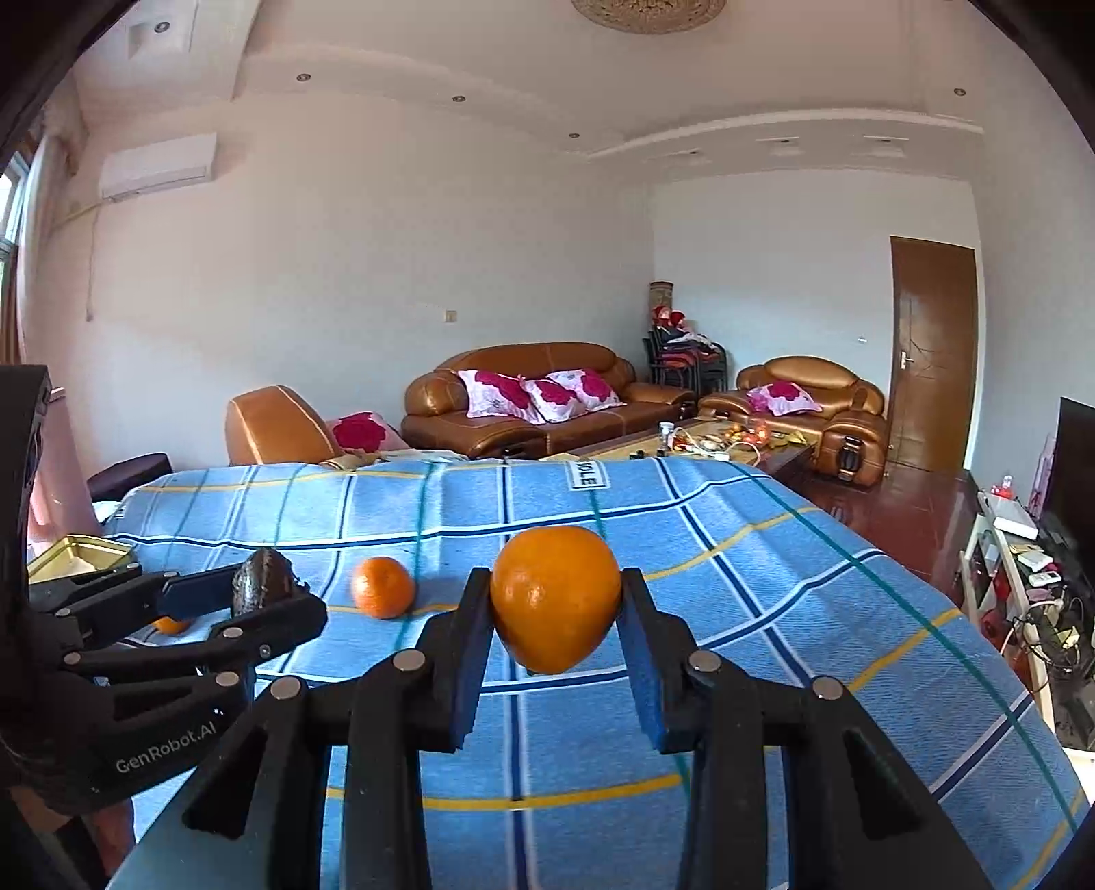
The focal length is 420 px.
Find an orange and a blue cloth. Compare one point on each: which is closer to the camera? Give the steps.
Orange: at (556, 576), depth ~ 9.8 cm
Blue cloth: at (770, 582), depth ~ 24.1 cm
Depths: 9.8 < 24.1
Closer to the camera: orange
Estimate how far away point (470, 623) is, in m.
0.090
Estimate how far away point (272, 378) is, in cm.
207.6
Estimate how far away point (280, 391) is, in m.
1.310
